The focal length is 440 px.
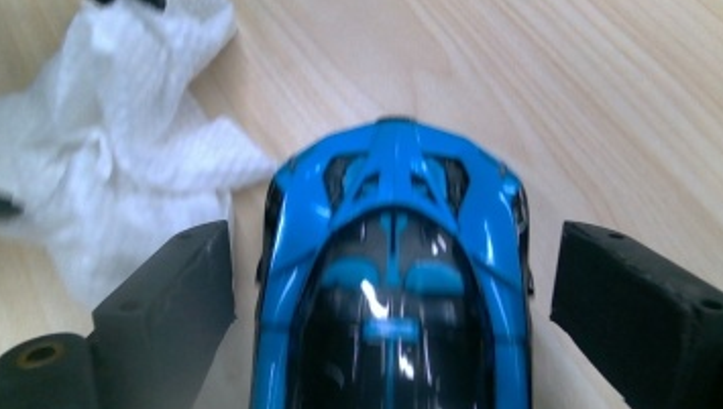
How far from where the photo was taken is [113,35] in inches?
4.52

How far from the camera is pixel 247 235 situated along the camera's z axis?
0.138 metres

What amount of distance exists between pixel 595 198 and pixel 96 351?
13.3cm

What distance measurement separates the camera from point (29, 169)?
11.9 centimetres

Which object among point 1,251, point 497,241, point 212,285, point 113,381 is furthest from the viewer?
point 1,251

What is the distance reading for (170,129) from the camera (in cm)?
13.7

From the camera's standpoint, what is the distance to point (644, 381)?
6.9 cm

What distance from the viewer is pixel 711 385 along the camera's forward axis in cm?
6.2

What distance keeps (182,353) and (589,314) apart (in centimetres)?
7.3

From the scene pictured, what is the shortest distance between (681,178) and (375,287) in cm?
10.4

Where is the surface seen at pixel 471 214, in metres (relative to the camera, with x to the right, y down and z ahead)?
(0.027, 0.003, 0.110)

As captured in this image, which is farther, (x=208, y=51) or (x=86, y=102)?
(x=208, y=51)

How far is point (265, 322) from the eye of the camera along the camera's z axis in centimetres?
10.2

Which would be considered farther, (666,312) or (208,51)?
(208,51)

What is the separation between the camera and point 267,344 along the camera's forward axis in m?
0.101

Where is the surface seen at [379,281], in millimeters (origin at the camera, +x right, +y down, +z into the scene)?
(4, 18, 102)

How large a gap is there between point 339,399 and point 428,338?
22mm
